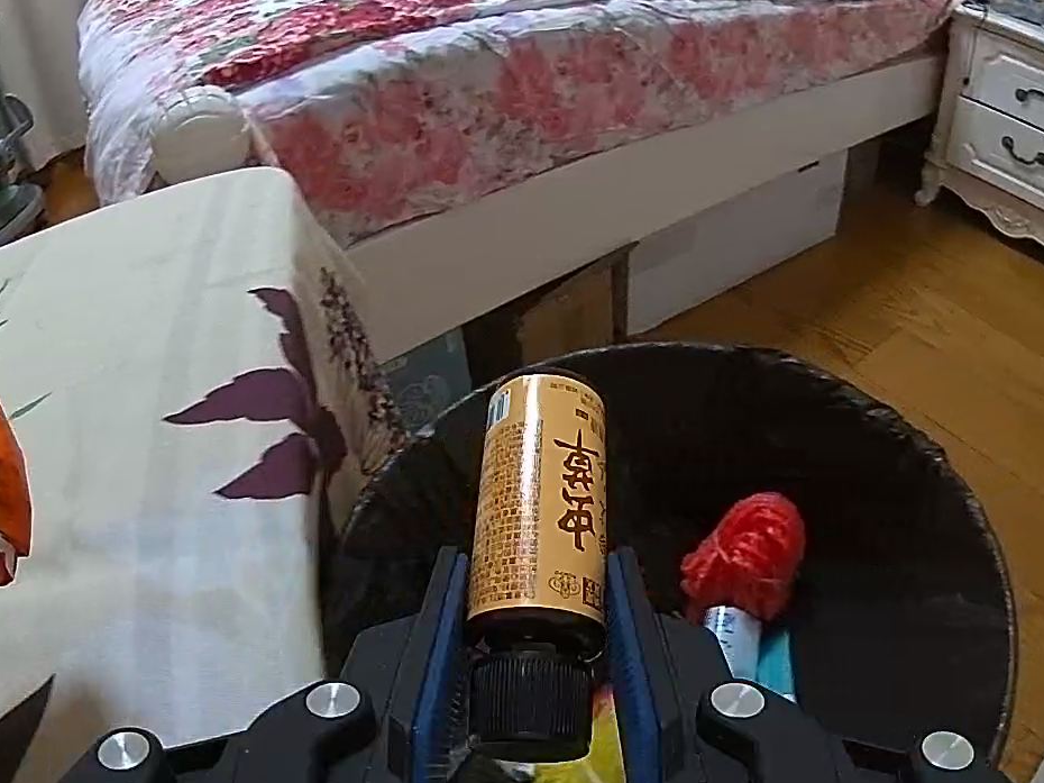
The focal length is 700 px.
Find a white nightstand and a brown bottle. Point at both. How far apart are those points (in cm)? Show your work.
White nightstand: at (1038, 127), depth ≈ 118.4 cm
Brown bottle: at (539, 513), depth ≈ 11.3 cm
Difference across the image ≈ 130.0 cm
Depth difference = 118.4 − 11.3 = 107.1 cm
Straight-line distance = √(difference across the image² + depth difference²) = √(130.0² + 107.1²) = 168.4 cm
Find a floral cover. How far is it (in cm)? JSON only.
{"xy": [414, 66], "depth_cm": 64.8}
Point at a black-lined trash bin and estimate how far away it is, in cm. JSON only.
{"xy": [901, 615], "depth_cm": 26.7}
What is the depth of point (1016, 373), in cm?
110.3
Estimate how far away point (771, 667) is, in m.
0.31
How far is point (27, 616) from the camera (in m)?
0.16
